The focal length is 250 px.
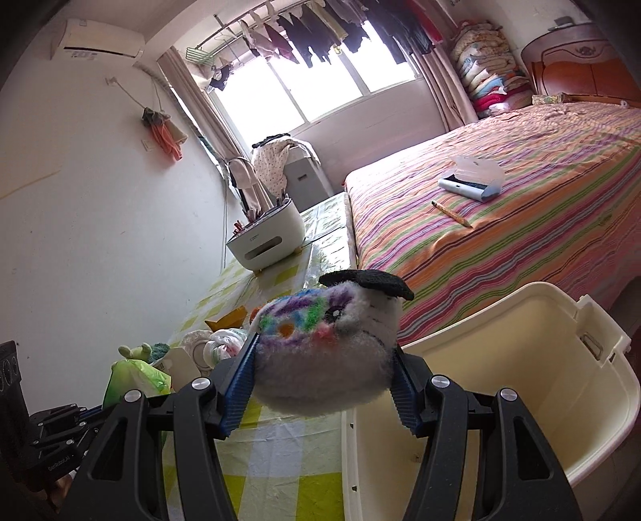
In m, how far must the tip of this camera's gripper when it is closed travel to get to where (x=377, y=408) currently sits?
0.121

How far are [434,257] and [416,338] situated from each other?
11.2cm

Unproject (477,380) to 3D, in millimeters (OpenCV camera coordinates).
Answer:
(154, 106, 189)

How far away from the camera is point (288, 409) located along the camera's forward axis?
94 mm

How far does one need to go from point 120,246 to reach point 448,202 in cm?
107.0

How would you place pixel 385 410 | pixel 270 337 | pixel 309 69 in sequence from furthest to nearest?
pixel 309 69 → pixel 385 410 → pixel 270 337

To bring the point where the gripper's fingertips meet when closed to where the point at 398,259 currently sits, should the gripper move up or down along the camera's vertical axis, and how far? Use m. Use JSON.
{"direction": "up", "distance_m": 0.057}

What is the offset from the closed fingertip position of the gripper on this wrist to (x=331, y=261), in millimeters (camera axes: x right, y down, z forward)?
(19, -59, 347)

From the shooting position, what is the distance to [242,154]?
173.4 centimetres

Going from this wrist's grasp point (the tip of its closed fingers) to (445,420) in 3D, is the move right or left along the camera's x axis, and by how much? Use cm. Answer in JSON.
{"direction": "right", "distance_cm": 3.5}

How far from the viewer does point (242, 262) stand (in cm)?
63.6

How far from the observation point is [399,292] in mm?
102

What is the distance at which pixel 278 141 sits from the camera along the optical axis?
2029 mm

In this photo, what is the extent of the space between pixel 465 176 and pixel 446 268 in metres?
0.229

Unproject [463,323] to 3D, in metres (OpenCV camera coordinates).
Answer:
(0.122, 0.043, 0.182)

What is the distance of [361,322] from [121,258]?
100.5cm

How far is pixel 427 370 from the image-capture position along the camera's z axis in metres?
0.084

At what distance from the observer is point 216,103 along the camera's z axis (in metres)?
2.148

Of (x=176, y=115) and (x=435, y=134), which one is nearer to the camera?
(x=176, y=115)

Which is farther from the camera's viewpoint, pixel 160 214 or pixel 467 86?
pixel 467 86

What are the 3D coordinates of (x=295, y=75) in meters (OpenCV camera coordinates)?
(-0.290, -2.250, 2.145)

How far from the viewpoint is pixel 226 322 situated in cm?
37.7

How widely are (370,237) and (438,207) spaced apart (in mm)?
160

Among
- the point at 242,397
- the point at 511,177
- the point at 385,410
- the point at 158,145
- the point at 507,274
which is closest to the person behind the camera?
the point at 242,397

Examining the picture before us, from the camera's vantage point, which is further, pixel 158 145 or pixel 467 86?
pixel 467 86

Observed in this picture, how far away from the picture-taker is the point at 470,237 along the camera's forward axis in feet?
0.961

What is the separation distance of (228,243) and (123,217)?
0.624 m
